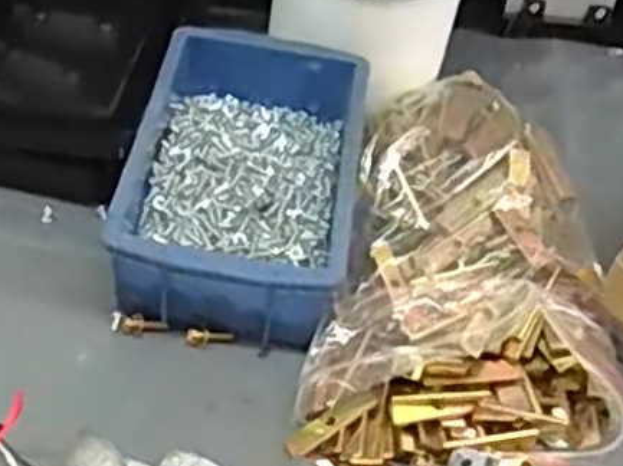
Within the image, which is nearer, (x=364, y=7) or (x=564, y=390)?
(x=564, y=390)

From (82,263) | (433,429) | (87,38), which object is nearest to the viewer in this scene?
(433,429)

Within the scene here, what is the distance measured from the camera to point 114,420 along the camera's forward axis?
0.359 metres

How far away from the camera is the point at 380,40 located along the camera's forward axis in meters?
0.455

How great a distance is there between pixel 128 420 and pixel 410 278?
0.124 meters

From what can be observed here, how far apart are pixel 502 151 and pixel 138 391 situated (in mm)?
185

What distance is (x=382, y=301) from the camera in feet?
1.252

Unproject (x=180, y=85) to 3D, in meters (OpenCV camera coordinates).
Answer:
(-0.063, -0.071, 0.457)

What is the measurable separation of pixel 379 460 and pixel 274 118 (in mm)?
170

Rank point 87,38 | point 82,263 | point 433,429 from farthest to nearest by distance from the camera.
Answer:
point 87,38, point 82,263, point 433,429

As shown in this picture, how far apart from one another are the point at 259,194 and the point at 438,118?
3.42 inches

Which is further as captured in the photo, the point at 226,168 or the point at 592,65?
the point at 592,65

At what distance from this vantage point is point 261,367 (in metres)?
0.388

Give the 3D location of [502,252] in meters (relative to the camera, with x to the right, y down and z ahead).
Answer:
(0.078, 0.008, 0.395)

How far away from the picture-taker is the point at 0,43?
54.4cm

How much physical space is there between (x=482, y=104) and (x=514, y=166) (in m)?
0.045

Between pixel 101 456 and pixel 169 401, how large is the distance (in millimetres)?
117

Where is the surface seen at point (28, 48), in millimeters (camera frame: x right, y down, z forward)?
(-165, -108, 544)

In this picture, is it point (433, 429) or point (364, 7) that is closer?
point (433, 429)

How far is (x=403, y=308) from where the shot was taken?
381 mm

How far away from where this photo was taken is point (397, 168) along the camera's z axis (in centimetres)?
40.2

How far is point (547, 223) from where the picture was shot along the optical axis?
1.348 feet

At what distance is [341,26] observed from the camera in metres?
0.463
